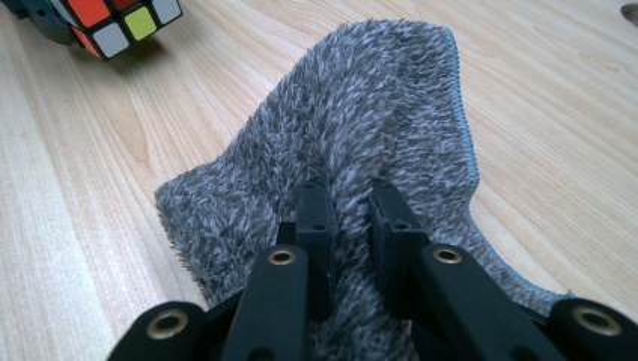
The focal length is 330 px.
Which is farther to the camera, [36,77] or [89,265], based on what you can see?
[36,77]

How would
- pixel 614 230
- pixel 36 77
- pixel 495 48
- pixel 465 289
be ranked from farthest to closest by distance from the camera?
pixel 495 48, pixel 36 77, pixel 614 230, pixel 465 289

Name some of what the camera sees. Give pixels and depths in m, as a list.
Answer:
- cube (113,23): 0.171 m
- cloth (376,136): 0.109 m

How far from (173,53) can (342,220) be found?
0.610 feet

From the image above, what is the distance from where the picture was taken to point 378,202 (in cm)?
9.0

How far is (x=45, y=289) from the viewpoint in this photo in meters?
0.131

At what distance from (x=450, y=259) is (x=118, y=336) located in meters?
0.124

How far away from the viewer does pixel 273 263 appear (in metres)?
0.068

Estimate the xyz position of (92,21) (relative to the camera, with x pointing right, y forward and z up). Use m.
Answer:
(-0.115, 0.165, 0.081)

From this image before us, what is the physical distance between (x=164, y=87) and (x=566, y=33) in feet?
0.982

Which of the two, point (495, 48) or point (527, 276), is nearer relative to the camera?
point (527, 276)

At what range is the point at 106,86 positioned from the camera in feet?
0.642

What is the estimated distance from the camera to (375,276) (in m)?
0.089

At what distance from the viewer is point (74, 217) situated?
0.487ft

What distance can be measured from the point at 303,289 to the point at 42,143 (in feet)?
0.603

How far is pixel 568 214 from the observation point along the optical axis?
16.4 centimetres

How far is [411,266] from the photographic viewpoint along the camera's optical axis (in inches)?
2.94

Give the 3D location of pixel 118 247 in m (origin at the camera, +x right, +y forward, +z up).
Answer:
(-0.087, 0.142, -0.029)
